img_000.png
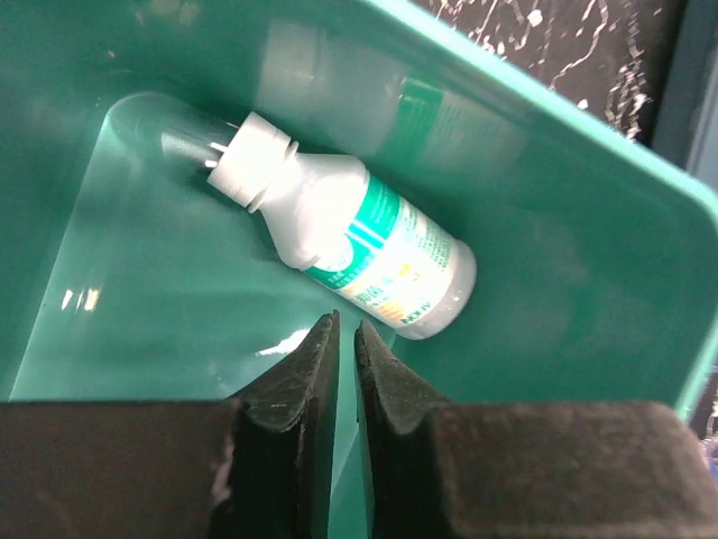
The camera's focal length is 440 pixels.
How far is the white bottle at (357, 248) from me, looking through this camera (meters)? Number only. 0.15
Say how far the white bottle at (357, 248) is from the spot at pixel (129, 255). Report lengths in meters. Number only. 0.09
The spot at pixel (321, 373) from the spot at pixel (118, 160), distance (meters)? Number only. 0.12
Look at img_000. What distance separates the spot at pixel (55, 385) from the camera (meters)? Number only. 0.17
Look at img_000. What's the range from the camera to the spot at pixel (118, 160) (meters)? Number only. 0.16
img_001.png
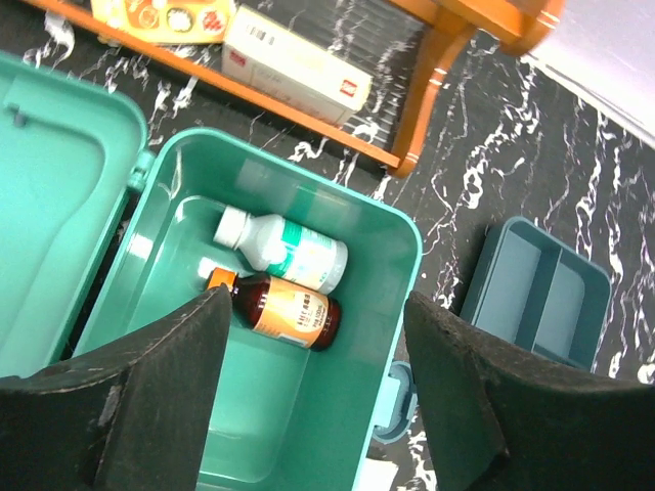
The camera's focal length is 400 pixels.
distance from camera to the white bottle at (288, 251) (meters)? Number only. 0.29
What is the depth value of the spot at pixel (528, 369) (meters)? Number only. 0.08
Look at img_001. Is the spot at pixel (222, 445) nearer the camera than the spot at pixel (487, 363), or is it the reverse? spot at pixel (487, 363)
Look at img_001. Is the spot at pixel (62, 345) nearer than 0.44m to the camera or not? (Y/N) Y
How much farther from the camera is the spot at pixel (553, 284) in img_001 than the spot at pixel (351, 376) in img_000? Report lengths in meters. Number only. 0.23
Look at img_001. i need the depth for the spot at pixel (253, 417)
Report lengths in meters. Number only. 0.32
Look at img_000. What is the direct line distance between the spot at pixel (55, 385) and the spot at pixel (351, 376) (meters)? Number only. 0.12
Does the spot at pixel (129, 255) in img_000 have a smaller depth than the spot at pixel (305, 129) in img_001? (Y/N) Y
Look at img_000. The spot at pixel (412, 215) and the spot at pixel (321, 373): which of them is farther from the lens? spot at pixel (412, 215)
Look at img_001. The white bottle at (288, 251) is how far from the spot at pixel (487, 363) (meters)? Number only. 0.22
